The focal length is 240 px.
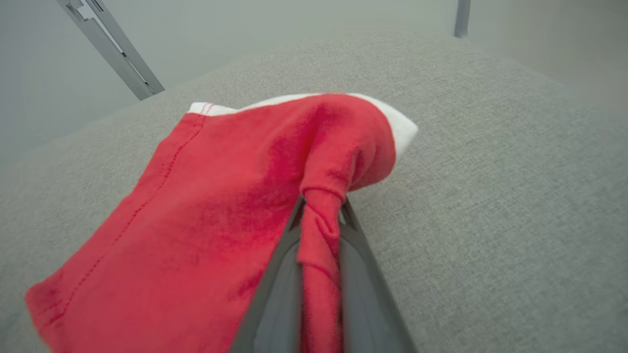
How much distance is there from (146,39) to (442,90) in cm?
68.2

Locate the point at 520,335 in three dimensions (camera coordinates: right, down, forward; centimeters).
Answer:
(9.0, 6.9, 9.8)

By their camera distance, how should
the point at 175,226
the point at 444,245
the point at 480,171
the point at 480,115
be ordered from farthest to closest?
the point at 480,115
the point at 480,171
the point at 444,245
the point at 175,226

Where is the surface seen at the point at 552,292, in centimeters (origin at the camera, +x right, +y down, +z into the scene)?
(11.1, 5.3, 10.4)

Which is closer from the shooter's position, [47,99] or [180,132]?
[180,132]

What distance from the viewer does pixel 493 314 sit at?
10.6 cm

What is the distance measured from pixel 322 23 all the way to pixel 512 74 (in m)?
0.595

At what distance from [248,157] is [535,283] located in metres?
0.147

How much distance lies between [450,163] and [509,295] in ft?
0.270

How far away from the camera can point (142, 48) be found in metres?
0.581

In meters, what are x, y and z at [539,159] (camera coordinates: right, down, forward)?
(0.145, -0.011, 0.148)

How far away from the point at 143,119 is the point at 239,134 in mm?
247

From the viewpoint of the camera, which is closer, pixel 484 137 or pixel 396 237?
pixel 396 237

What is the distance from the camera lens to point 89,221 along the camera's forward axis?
0.630ft

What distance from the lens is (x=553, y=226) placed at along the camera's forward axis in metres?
0.121

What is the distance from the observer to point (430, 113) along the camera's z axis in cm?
19.3

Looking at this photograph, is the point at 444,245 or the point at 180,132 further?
the point at 180,132

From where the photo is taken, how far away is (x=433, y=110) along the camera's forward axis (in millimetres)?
195

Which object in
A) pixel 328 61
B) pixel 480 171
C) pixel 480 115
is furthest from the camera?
pixel 328 61

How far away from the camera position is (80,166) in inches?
10.00

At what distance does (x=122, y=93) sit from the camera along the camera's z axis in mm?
625

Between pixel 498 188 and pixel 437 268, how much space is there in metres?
0.065

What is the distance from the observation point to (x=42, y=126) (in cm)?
60.4
